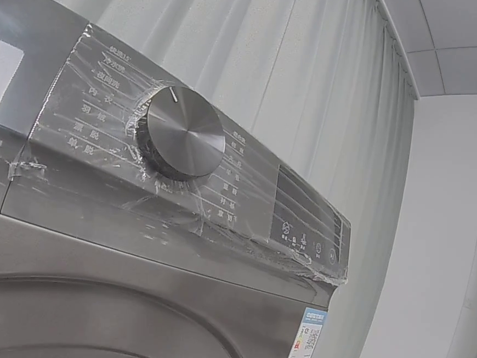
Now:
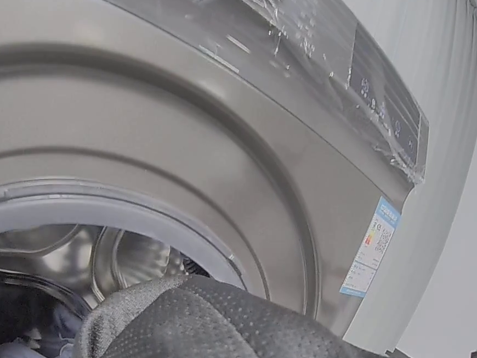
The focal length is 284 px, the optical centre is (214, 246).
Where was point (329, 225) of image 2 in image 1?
[258, 349]
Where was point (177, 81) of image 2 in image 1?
[111, 283]
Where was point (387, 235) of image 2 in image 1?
[315, 333]
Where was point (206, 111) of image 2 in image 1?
[139, 297]
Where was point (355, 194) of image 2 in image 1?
[280, 317]
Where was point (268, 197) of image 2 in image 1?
[201, 345]
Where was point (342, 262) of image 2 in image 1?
out of view
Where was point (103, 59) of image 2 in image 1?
[42, 277]
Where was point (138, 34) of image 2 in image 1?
[71, 251]
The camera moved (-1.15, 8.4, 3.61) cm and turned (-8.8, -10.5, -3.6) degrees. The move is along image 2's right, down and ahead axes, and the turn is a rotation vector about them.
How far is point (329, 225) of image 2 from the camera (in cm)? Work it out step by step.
Match in image 1: (258, 349)
Lens distortion: too large to triangulate
Estimated depth ≈ 24.3 cm
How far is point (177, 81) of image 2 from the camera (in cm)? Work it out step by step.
Match in image 1: (111, 283)
Lens distortion: too large to triangulate
Estimated depth ≈ 14.3 cm
